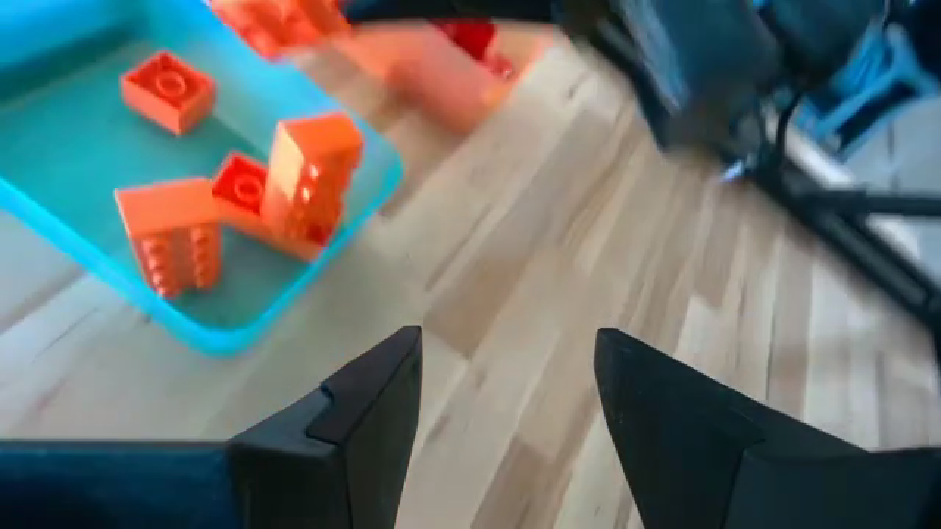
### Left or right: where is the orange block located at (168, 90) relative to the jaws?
left

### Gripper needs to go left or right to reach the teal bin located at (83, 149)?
left

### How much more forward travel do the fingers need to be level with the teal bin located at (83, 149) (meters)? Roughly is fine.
about 0.15 meters

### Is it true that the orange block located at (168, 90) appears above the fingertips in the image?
yes

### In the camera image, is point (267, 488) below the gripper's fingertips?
yes

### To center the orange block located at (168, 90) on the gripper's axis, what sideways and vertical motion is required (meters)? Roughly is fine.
left: 0.18 meters, up: 0.06 meters

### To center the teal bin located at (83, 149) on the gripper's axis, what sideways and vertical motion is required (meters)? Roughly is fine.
left: 0.21 meters, up: 0.03 meters

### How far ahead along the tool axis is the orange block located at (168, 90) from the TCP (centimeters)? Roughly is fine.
about 18 centimeters

